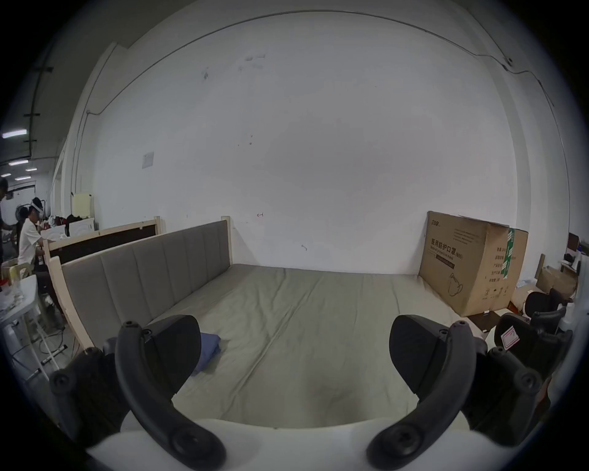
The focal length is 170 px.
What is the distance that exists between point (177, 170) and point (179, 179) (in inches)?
3.87

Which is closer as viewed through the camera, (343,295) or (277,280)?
(343,295)

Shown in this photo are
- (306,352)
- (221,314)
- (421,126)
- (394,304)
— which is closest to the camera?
(306,352)

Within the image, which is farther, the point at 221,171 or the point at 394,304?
the point at 221,171

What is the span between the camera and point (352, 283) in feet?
3.43

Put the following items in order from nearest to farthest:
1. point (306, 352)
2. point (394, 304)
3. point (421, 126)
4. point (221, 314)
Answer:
point (306, 352)
point (221, 314)
point (394, 304)
point (421, 126)

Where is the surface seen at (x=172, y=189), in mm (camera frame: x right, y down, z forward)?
(-1165, -450, 1360)

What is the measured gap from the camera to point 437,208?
3.336ft

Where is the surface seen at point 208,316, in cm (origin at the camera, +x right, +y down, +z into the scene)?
(-38.7, 36.1, 67.1)

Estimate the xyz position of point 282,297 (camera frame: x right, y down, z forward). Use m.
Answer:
(-0.064, 0.322, 0.880)

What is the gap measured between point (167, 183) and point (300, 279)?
1.53 metres

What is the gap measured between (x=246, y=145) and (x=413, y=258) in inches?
60.45

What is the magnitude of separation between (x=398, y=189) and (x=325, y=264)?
2.506 feet

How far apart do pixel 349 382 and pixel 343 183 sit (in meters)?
1.10

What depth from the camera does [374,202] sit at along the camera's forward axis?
1.11 meters

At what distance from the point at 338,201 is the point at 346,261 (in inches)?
17.10

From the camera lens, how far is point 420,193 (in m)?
1.02

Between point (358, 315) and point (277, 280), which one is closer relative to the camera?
point (358, 315)

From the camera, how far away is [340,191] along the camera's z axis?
1.14m

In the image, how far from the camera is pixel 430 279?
0.96 meters

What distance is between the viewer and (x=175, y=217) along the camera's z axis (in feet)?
4.62

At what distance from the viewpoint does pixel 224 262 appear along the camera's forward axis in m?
1.23

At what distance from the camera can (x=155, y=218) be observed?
139.5 cm
